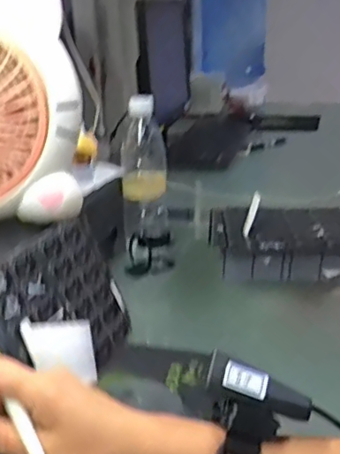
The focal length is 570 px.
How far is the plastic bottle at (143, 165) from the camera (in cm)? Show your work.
Edge pixels: (138, 93), (147, 238)
Real size: about 20.4 cm
Size in the image = sqrt((147 - 138)^2 + (238 - 93)^2) = 145 px
Distance = focal length * real size / size in the image = 570 * 20.4 / 145 = 80.2 cm
